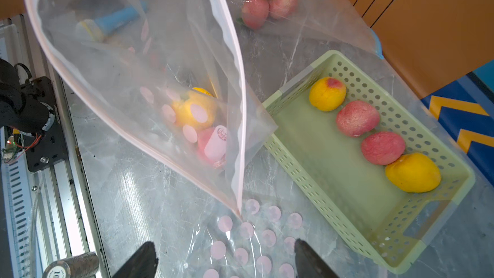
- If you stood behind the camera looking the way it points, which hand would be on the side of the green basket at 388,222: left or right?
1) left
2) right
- 2
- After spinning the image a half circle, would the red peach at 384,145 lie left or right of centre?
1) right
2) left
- 2
